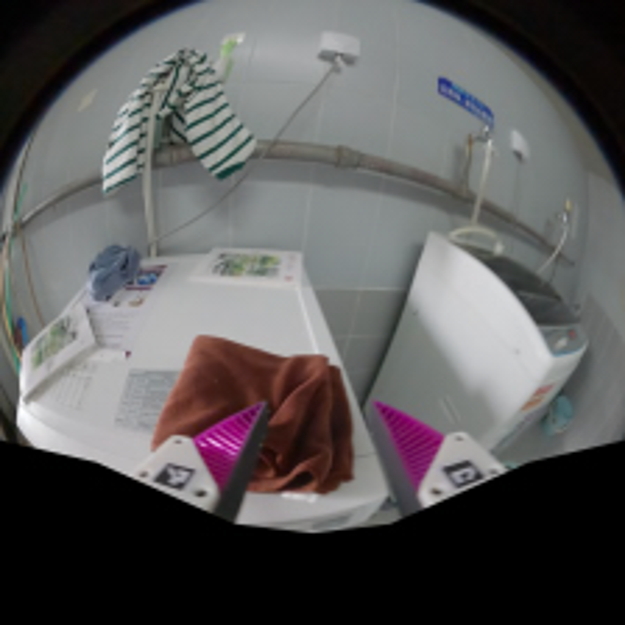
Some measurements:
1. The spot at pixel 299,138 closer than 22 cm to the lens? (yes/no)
no
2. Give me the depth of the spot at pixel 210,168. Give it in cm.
Roughly 36.5 cm from the viewpoint.
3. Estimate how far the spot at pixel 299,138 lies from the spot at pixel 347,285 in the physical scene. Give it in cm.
Best guess: 45.4 cm.
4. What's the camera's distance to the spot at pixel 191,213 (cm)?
About 53.7 cm.
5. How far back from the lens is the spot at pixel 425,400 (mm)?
Around 583 mm.
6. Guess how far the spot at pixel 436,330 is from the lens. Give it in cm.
Close to 56.6 cm.
